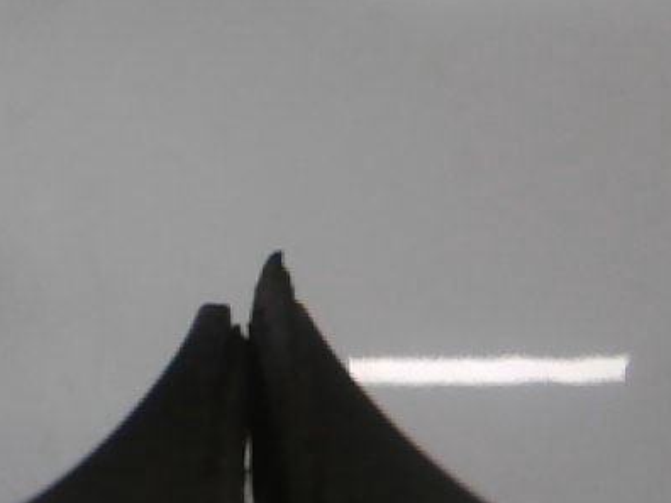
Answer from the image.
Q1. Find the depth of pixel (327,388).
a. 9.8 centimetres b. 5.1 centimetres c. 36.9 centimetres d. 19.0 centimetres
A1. a

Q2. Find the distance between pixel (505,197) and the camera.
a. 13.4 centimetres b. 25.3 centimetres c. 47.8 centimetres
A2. c

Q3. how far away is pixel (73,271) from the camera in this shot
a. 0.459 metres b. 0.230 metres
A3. a

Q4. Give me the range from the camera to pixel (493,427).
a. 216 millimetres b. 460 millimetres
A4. b

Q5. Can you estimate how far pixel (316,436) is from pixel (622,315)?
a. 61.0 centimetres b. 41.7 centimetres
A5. b

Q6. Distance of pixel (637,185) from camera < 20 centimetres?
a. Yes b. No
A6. b

